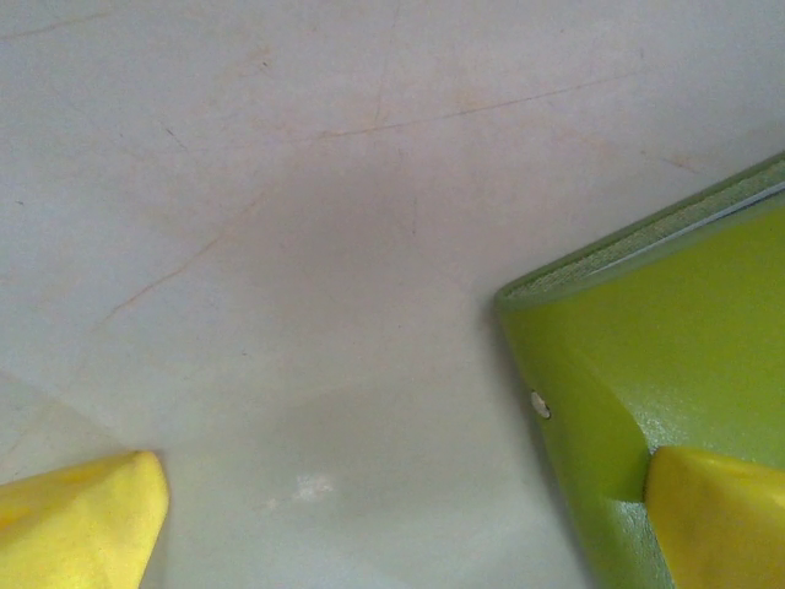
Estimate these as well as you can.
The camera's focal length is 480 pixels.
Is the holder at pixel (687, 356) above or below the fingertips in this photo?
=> Above
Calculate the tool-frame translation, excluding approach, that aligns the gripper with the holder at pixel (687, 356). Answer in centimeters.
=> Right: 5.3 centimeters / up: 2.3 centimeters
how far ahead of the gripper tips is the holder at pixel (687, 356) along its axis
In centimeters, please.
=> ~0.6 centimeters
